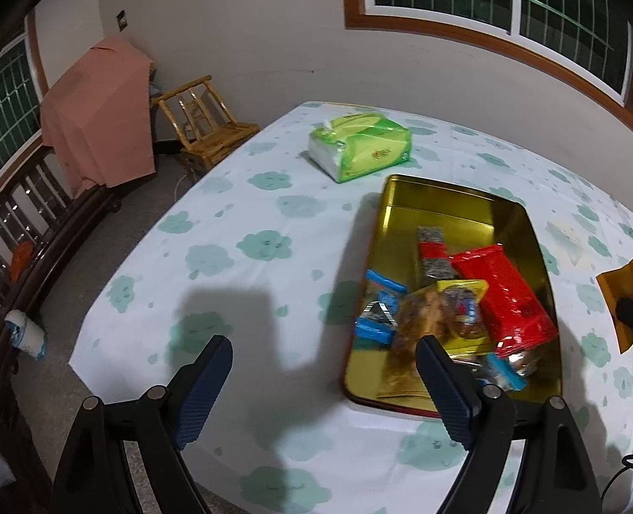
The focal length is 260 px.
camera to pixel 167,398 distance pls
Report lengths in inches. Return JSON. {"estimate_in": 2.5}
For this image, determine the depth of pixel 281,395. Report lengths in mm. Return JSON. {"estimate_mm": 186}
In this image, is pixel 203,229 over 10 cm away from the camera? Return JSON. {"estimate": true}
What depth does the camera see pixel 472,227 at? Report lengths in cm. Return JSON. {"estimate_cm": 27.7}
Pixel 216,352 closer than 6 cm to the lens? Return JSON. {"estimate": false}
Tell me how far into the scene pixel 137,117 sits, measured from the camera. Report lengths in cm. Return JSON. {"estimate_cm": 131.6}
